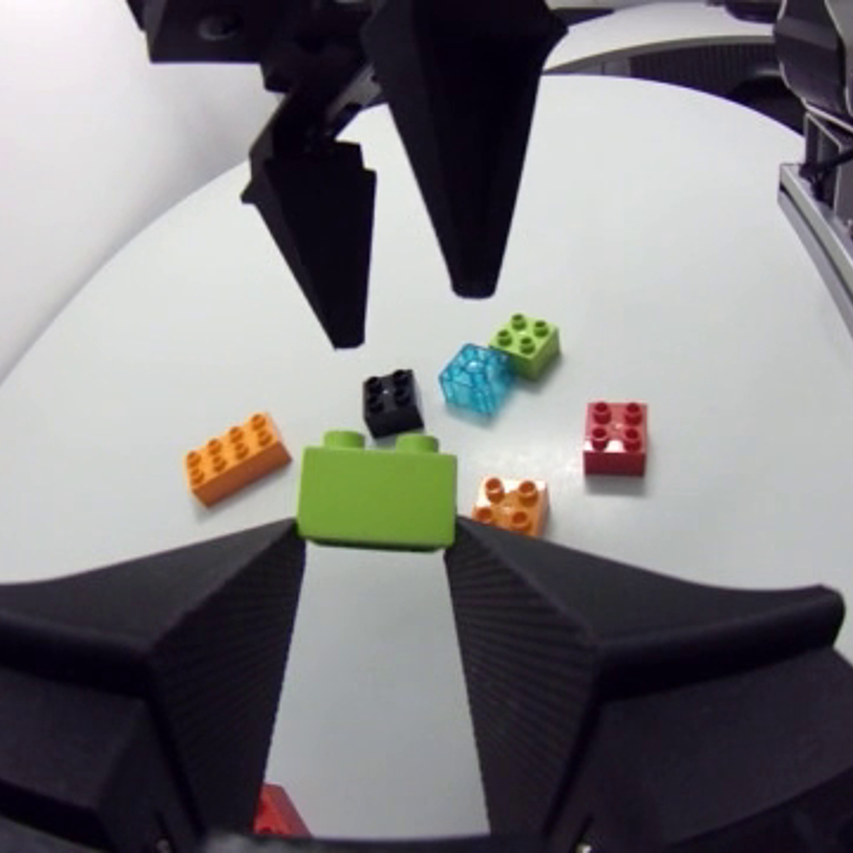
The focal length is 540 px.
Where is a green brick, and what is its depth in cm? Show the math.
Position in the image: (377, 494)
Endpoints: (297, 490), (456, 490)
Apparent size = 456 - 297 = 159 px
Actual size ≈ 3.2 cm
Distance from the camera = focal length * actual size / apparent size = 540 * 3.2 / 159 = 10.9 cm
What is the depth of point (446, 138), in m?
0.116
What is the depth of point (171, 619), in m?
0.046
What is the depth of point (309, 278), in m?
0.187
